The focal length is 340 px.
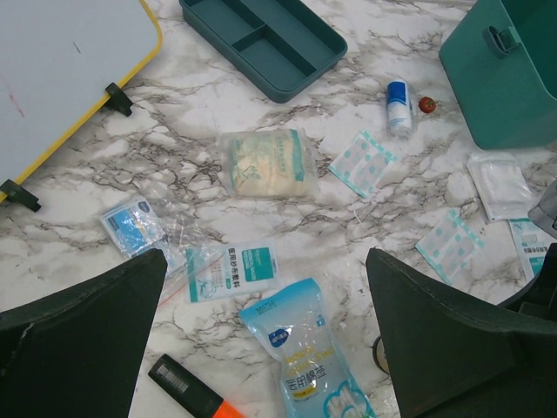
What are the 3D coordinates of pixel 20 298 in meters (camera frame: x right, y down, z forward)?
(-0.253, 0.082, 0.327)

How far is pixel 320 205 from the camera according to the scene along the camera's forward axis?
1.425 feet

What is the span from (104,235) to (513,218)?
548 mm

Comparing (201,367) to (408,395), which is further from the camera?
(201,367)

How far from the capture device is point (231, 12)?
51.1 centimetres

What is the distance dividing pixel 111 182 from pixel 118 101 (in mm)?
96

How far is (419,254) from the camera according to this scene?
0.44m

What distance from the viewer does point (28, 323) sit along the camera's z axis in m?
0.07

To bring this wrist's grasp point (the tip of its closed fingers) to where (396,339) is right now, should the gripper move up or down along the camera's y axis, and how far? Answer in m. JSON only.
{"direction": "down", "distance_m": 0.023}

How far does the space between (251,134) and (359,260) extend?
20.5cm

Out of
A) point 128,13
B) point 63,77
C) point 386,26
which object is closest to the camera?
point 63,77

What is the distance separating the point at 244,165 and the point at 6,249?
260mm

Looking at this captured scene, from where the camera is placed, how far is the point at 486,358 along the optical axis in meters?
0.06

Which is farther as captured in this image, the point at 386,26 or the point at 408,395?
the point at 386,26

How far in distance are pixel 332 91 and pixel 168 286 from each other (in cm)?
35.5

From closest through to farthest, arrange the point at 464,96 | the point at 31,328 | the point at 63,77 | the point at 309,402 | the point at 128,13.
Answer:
the point at 31,328 → the point at 309,402 → the point at 63,77 → the point at 128,13 → the point at 464,96

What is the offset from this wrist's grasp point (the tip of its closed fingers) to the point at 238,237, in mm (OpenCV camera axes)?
(-44, 9, 247)

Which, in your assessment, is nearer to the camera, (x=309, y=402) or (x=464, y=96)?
(x=309, y=402)

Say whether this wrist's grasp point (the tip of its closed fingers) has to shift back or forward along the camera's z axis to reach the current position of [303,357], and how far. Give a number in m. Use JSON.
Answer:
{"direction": "forward", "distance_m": 0.189}

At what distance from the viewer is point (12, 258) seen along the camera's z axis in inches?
13.28

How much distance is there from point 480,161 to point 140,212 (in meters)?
0.48

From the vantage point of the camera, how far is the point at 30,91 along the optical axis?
331 mm

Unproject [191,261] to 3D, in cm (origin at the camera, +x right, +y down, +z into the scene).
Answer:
(-9.7, 5.2, 37.0)

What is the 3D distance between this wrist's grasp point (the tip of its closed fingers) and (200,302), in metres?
0.24

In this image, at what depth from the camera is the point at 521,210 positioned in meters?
0.50

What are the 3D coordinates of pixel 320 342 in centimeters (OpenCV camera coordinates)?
(4.0, 13.3, 35.0)

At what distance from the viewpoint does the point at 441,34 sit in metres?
0.61
